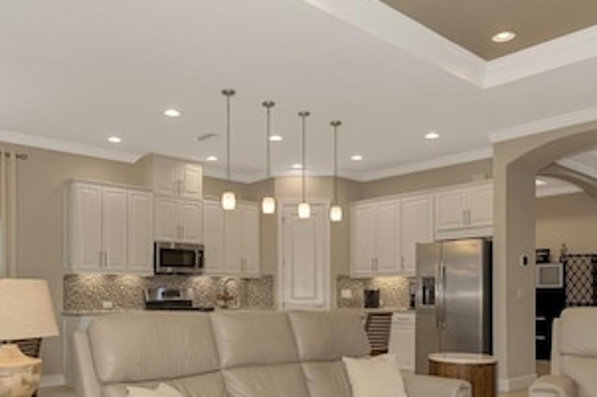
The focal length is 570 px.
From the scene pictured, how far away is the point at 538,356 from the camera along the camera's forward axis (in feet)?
30.3

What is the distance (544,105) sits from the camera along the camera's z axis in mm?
5738

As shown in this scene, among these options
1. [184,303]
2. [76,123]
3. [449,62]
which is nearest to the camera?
[449,62]

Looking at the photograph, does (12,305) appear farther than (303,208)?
No

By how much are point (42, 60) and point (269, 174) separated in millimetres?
4265

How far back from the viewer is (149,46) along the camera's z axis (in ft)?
13.7

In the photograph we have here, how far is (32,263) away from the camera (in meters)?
6.21

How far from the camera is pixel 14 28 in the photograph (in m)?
3.86

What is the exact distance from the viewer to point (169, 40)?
161 inches

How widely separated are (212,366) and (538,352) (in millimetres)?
7843

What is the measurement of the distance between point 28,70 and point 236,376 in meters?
3.08

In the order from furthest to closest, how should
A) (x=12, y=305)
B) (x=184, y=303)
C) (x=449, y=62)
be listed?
1. (x=184, y=303)
2. (x=449, y=62)
3. (x=12, y=305)

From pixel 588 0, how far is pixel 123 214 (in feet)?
16.3

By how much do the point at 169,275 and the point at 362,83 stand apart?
3811 millimetres

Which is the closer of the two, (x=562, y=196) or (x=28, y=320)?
(x=28, y=320)

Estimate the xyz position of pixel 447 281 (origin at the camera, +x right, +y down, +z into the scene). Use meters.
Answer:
(1.76, 1.01, 6.83)

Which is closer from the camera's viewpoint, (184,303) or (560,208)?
(184,303)

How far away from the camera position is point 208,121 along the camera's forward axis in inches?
234

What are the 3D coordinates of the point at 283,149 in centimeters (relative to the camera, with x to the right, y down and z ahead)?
(-20, -56, 712)

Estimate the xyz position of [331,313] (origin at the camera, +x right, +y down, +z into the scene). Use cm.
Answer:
(21, 76, 369)

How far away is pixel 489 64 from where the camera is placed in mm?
5256

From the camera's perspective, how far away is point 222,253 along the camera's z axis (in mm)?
7715

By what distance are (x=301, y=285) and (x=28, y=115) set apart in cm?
420
